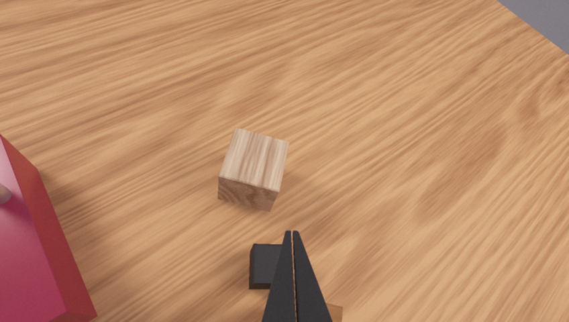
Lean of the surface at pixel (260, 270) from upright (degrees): 90
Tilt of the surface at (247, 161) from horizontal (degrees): 0
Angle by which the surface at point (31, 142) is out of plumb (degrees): 90
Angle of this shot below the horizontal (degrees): 59
